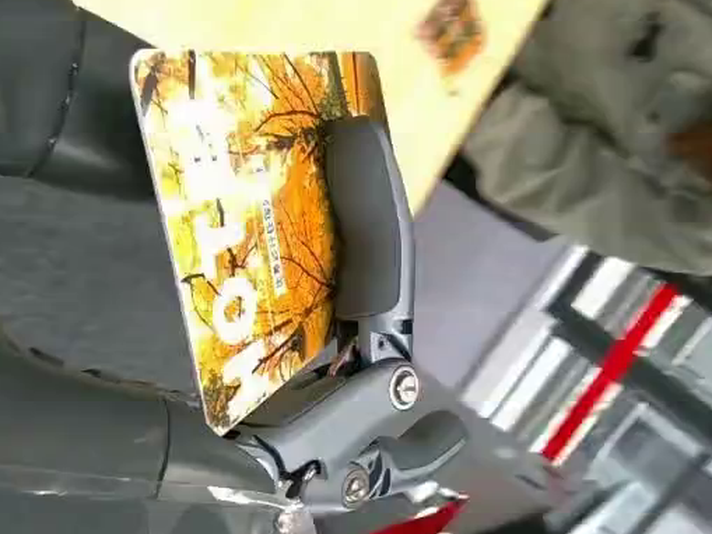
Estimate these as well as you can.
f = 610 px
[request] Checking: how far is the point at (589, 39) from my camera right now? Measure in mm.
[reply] 779 mm
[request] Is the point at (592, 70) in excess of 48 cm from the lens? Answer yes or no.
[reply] yes
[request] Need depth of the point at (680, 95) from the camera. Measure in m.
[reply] 0.729 m
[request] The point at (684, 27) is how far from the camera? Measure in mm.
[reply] 732 mm
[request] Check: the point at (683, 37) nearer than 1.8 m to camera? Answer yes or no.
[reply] yes
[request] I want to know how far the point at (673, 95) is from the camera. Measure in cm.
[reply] 73.3 cm
